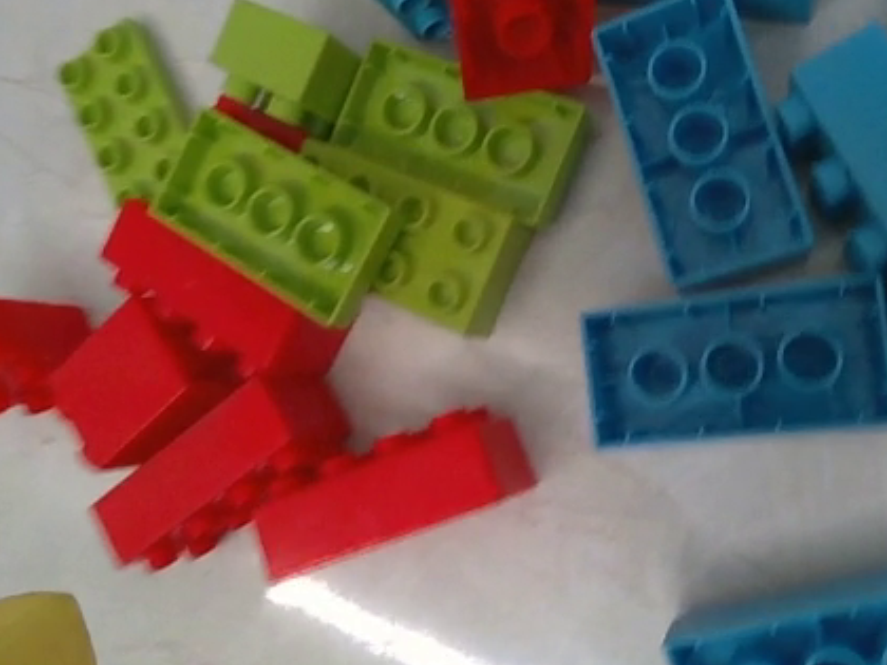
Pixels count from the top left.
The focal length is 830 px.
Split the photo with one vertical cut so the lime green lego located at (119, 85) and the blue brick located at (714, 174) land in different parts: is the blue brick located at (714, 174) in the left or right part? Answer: Right.
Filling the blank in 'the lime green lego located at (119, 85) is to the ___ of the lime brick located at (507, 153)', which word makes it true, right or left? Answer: Left.
